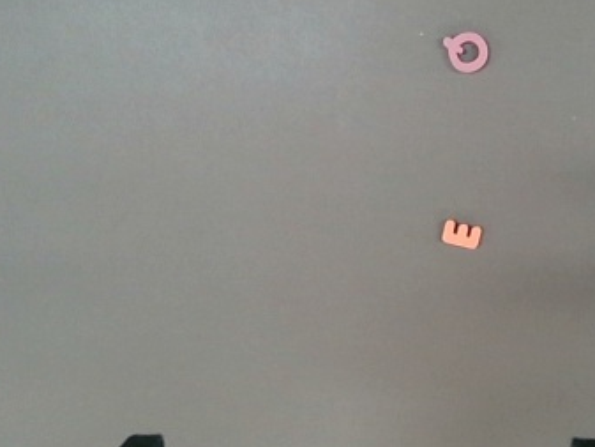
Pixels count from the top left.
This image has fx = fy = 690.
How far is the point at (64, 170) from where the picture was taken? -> 25.9 inches
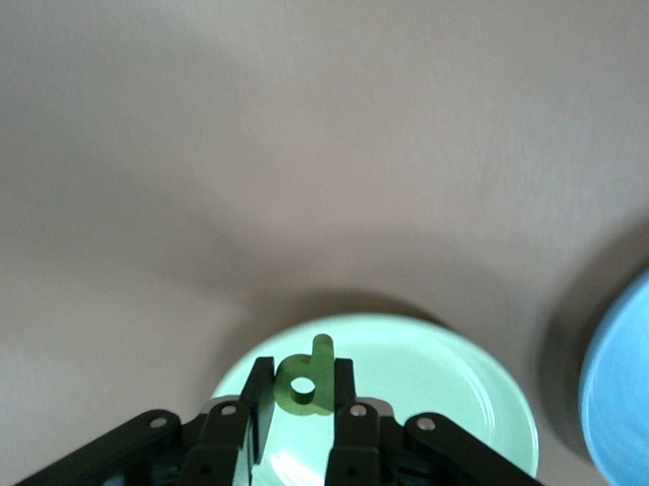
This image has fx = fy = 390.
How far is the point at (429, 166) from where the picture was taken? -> 8.2 inches
